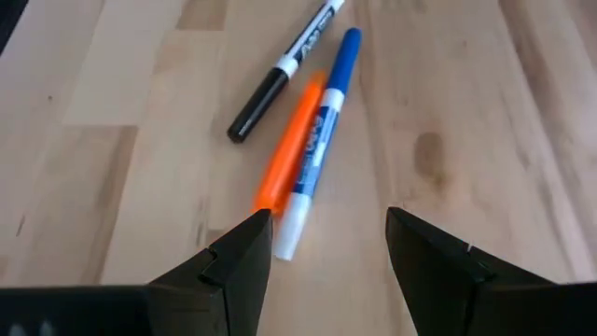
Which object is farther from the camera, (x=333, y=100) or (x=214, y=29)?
(x=214, y=29)

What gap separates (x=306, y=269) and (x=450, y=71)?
141 millimetres

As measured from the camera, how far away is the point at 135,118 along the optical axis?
0.542 ft

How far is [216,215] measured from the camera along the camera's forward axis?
14.4 cm

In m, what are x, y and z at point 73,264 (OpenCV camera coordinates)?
(-0.104, 0.044, 0.135)

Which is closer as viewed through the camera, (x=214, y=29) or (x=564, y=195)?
(x=564, y=195)

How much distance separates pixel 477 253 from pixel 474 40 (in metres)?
0.168

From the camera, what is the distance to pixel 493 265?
65mm

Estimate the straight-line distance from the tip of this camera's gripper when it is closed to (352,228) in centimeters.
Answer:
3.6

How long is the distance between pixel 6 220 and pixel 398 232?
17.7cm

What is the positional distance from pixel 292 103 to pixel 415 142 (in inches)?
2.75

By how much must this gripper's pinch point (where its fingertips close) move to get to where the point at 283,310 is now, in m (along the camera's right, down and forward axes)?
(-0.020, 0.042, 0.019)

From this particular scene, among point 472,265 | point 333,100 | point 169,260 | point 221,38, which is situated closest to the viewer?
point 472,265

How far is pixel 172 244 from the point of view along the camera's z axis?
0.139m

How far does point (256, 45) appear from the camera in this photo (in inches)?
7.34

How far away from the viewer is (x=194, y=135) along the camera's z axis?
0.161m

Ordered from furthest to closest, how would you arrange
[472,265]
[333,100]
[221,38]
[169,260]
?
[221,38], [333,100], [169,260], [472,265]

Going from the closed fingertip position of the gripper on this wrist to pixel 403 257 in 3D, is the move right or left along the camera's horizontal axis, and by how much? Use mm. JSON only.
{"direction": "right", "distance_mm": 19}

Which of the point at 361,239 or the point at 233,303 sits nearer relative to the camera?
the point at 233,303

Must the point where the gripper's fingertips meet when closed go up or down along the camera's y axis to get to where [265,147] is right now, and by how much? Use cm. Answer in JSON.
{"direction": "up", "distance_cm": 2.9}

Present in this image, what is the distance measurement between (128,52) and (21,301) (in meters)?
0.186

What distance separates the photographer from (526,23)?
195mm

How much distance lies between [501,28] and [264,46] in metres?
0.152

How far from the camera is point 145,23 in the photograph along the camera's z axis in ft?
0.634

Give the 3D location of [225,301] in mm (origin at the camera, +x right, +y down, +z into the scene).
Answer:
(-16, 27, 60)

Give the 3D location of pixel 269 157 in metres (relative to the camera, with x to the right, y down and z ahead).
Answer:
(-0.018, -0.005, 0.156)

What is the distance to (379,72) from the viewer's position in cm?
17.8
